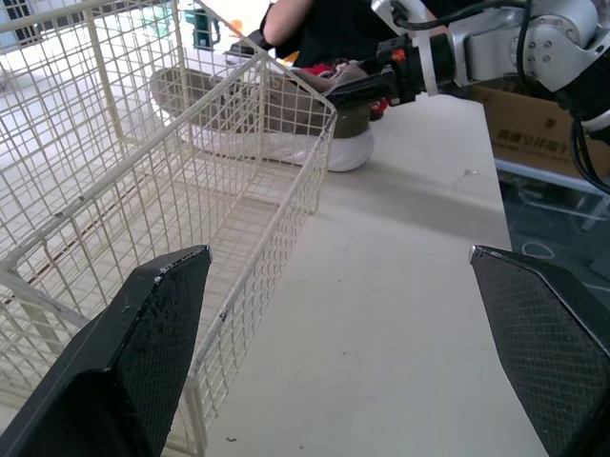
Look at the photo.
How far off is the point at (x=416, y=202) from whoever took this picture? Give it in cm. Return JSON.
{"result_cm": 41.0}
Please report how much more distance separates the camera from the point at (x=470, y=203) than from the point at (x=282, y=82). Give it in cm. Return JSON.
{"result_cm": 7.5}
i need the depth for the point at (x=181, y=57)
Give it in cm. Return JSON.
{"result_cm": 32.1}
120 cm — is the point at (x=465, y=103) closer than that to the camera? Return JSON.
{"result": true}
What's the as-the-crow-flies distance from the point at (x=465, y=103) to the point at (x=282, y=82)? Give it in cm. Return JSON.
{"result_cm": 42.8}
